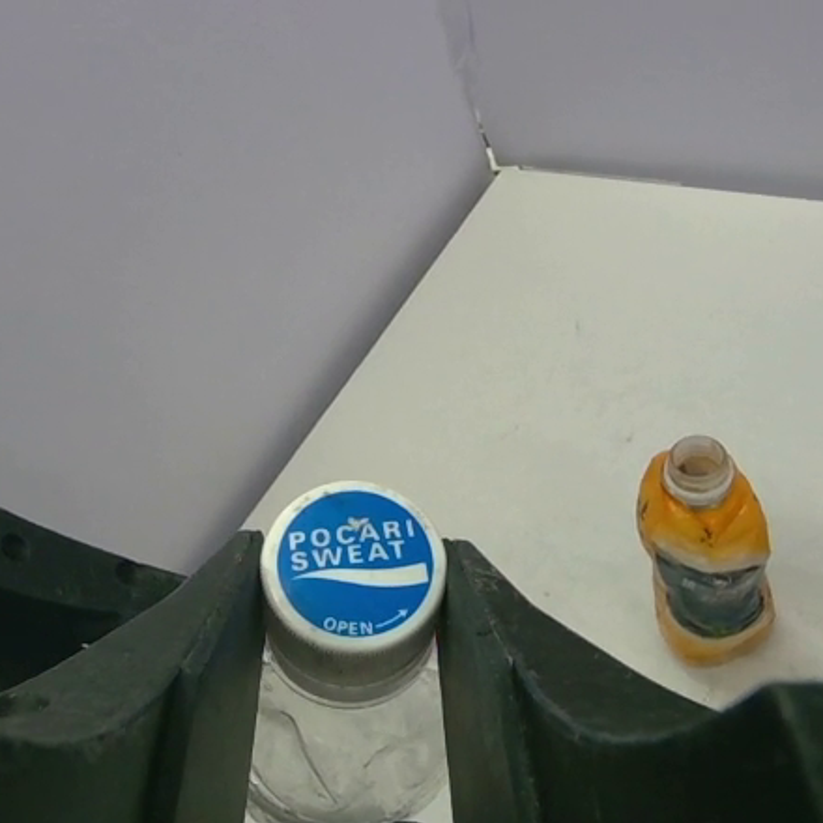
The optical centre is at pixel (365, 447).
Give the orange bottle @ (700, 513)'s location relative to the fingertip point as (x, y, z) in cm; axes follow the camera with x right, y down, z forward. (16.2, 1.3, 23.6)
